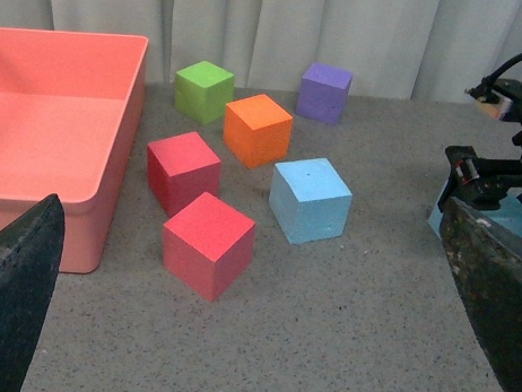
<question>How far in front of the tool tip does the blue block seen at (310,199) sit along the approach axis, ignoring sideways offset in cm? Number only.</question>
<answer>26.1</answer>
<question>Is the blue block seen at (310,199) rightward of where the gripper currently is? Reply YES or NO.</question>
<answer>YES</answer>
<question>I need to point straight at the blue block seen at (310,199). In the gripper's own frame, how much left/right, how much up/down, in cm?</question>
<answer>right by 8.9; down by 20.6</answer>
